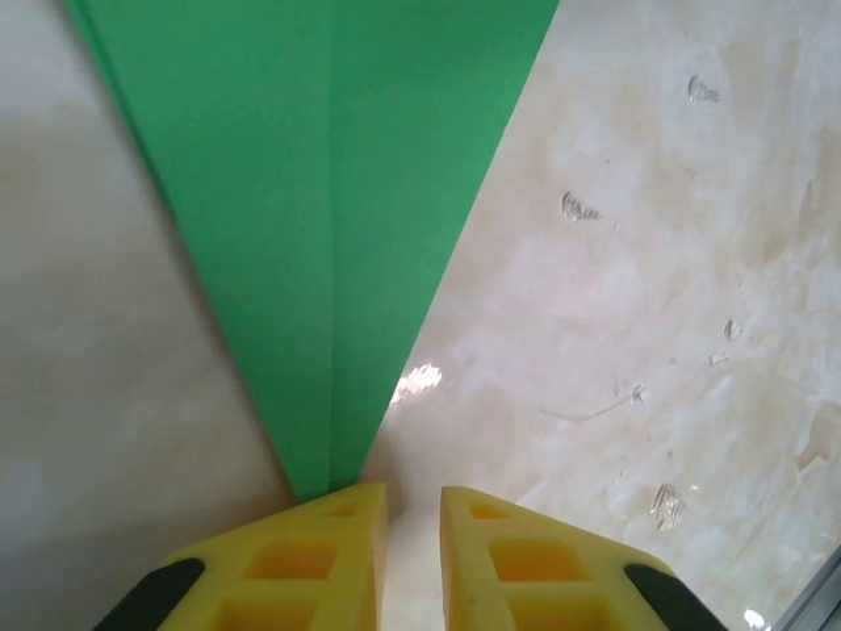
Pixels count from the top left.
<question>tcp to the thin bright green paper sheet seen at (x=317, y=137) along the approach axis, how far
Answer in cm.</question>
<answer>The thin bright green paper sheet seen at (x=317, y=137) is 1.2 centimeters ahead.</answer>
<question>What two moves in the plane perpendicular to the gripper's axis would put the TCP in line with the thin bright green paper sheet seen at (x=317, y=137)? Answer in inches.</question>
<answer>The in-plane displacement from the gripper axis to the thin bright green paper sheet seen at (x=317, y=137) amounts to 0.6 inches left and 2.5 inches up.</answer>
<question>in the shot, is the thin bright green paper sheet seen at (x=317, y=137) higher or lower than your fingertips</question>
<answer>In the shot, the thin bright green paper sheet seen at (x=317, y=137) appears higher than the fingertips.</answer>
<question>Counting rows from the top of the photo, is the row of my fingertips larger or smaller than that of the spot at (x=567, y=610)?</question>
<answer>The row number is smaller for the fingertips.</answer>
